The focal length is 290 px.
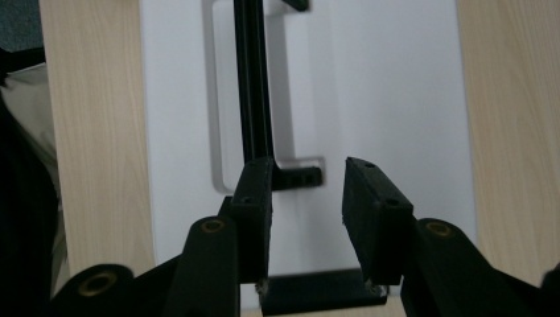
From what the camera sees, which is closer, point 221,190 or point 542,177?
point 221,190

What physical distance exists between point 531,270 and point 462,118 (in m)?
0.27

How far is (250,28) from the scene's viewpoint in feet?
0.49

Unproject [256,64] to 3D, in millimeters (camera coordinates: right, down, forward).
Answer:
(-12, -49, 149)

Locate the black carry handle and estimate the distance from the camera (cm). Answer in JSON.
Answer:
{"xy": [255, 85], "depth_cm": 14.8}

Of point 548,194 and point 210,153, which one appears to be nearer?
point 210,153

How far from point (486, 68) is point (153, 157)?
346 millimetres

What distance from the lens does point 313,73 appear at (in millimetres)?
155

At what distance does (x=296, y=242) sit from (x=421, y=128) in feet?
0.30

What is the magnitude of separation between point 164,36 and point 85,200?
0.22 m

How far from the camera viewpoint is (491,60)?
1.017ft

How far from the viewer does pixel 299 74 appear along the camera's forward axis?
15.5cm

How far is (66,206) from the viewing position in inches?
11.24

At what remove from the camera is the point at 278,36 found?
6.12 inches

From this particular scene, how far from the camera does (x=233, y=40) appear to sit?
6.13 inches

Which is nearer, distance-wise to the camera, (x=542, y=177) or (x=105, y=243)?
(x=105, y=243)

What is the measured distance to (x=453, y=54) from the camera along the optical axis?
6.13 inches

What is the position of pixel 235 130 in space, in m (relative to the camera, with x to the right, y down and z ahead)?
(-0.024, -0.015, 0.155)
